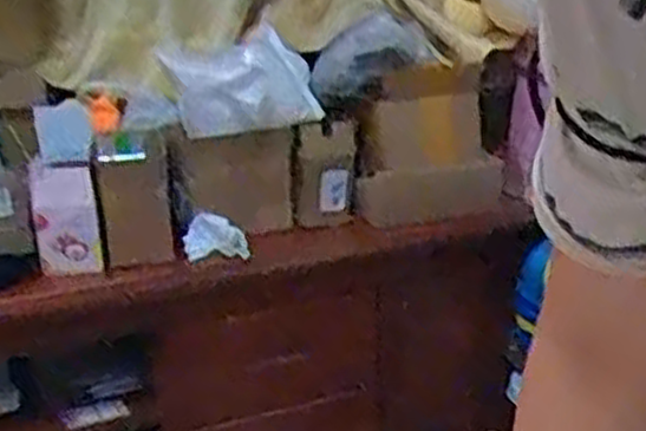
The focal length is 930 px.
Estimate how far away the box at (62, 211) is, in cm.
112.5
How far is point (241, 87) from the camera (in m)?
1.16
